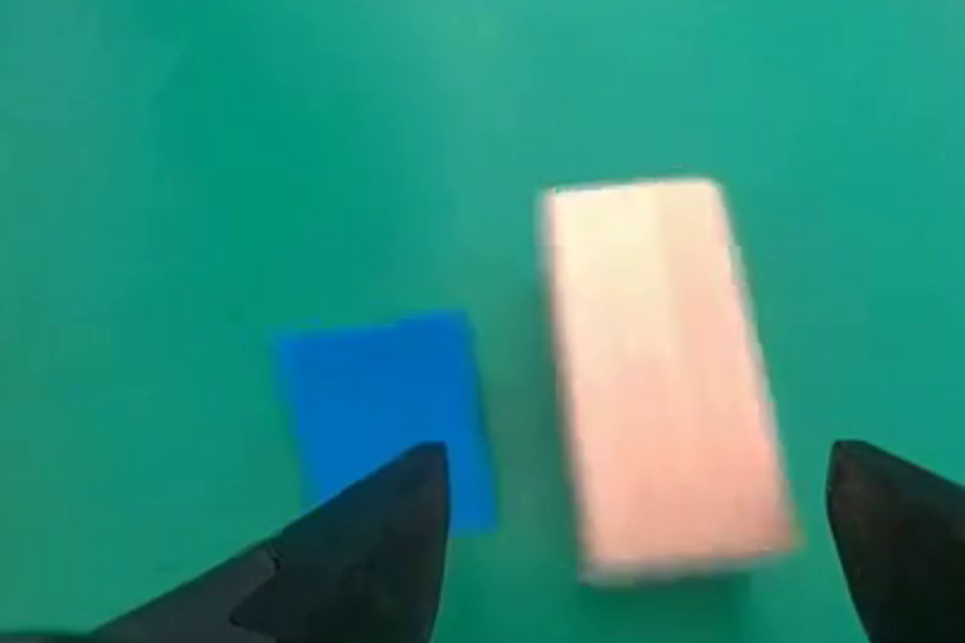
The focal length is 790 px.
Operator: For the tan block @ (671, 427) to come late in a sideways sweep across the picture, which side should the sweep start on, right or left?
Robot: left
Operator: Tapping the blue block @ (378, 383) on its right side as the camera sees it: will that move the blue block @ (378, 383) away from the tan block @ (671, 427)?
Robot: yes
